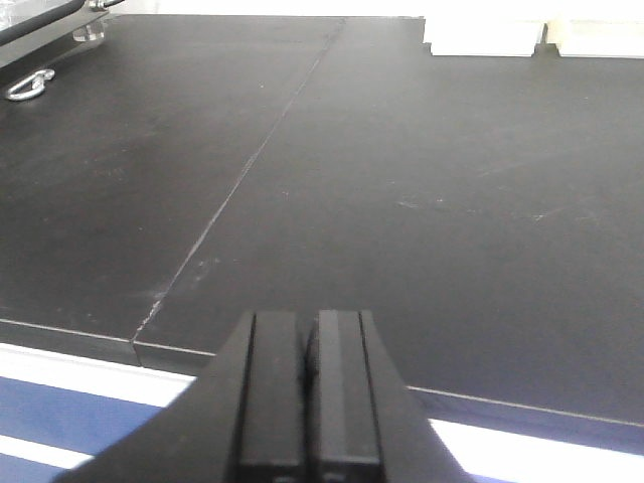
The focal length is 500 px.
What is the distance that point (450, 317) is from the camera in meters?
0.297

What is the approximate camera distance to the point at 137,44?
2.791 ft

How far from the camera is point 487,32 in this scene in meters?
0.668

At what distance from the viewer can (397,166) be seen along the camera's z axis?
0.446m

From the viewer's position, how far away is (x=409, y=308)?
0.309 metres

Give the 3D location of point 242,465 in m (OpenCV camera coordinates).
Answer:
(-0.010, 0.035, 0.071)

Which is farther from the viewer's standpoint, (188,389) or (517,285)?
(517,285)

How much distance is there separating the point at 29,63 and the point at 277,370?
87.7cm

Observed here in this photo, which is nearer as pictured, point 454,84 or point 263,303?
point 263,303

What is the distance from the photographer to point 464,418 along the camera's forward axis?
0.283 metres

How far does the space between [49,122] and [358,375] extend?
23.98 inches

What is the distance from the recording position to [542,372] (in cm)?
26.4

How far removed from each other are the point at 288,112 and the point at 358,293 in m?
0.298

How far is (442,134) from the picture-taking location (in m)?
0.489

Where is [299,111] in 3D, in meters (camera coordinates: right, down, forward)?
(-0.012, -0.123, 0.563)

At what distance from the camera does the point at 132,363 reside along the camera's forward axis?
0.332 meters

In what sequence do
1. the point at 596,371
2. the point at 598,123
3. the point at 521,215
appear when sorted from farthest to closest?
the point at 598,123
the point at 521,215
the point at 596,371

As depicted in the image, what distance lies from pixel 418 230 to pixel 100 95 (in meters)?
0.481

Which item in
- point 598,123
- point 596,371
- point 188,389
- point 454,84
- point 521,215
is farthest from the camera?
point 454,84

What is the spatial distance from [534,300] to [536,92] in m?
0.337

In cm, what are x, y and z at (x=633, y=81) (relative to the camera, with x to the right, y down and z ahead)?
(36.4, -15.6, 56.2)

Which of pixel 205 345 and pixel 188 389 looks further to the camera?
pixel 205 345

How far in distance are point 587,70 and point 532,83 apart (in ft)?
0.264
